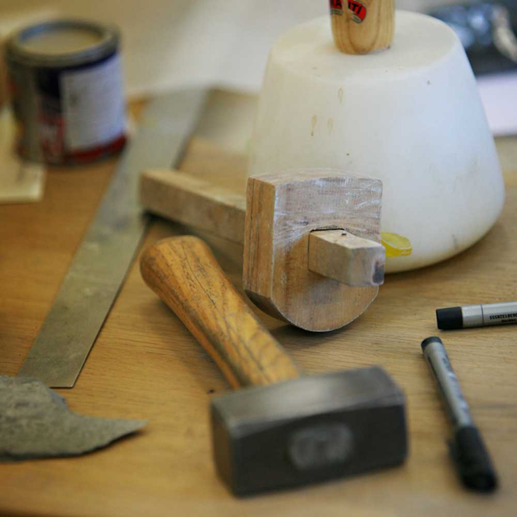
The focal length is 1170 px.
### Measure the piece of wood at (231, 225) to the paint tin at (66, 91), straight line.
As the crow flies, the piece of wood at (231, 225) to the paint tin at (66, 91) is 22.8 cm.

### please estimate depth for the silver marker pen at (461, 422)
The estimated depth of the silver marker pen at (461, 422) from the camera is 58.6 cm.

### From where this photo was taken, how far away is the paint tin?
The range from the camera to the paint tin is 88.6 cm.

